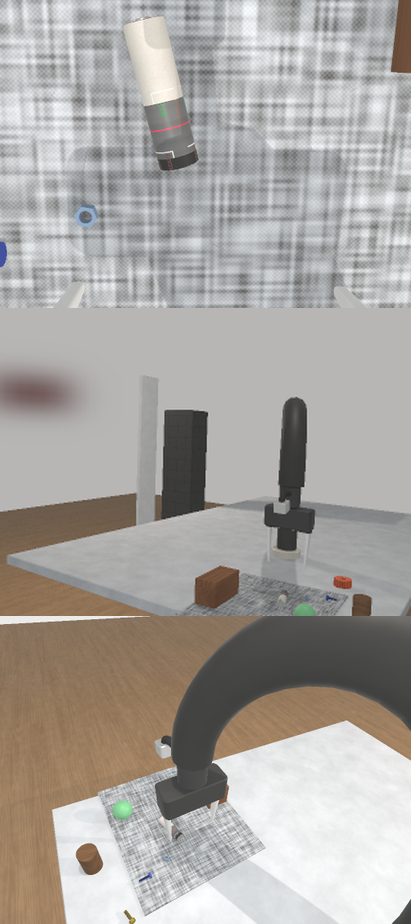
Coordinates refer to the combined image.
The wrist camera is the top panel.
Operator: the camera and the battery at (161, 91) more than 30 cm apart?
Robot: No.
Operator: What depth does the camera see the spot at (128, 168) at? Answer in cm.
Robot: About 21.0 cm.
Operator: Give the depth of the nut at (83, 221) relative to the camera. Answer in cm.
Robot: Maybe 21.1 cm.
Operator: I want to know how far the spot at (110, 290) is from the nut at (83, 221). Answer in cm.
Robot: They're about 4.0 cm apart.
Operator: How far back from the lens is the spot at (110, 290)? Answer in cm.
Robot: I'd estimate 22.2 cm.
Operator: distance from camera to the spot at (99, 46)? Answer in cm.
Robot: Close to 19.7 cm.
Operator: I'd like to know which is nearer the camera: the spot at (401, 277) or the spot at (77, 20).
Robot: It's the spot at (77, 20).
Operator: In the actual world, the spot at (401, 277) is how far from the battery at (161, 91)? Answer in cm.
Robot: They're about 15.7 cm apart.
